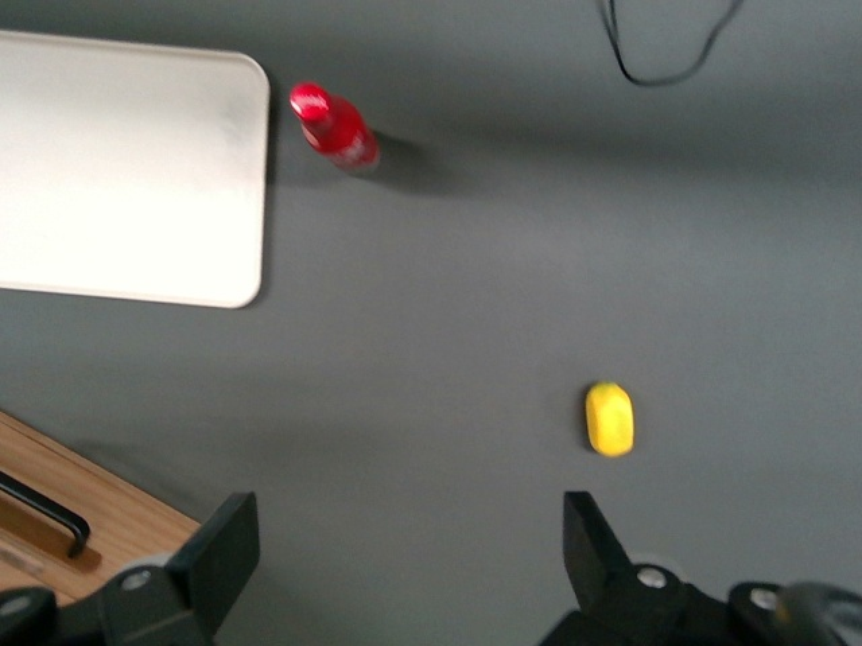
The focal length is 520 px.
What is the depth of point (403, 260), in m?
0.572
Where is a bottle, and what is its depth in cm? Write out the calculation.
Position in the image: (337, 131)
Opposite edges: (309, 143), (358, 111)
Size in pixels = sqrt((358 - 309)^2 + (143 - 111)^2) = 59 px
True size ≈ 5.1 cm
Distance from the camera = focal length * true size / size in pixels = 520 * 5.1 / 59 = 44.9 cm
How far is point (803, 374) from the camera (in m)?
0.591
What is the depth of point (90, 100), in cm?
54.9
